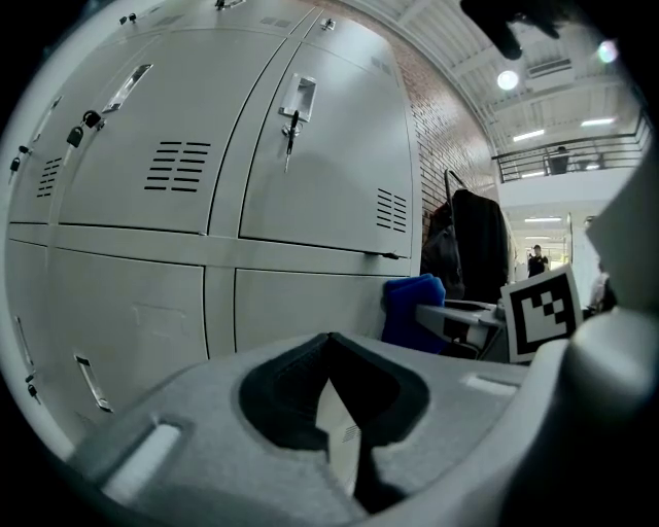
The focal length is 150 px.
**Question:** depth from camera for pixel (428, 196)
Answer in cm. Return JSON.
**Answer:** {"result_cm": 98.5}

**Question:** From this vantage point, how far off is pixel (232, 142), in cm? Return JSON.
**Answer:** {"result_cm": 13.3}

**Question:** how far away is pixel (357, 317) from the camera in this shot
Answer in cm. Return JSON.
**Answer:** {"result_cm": 21.2}

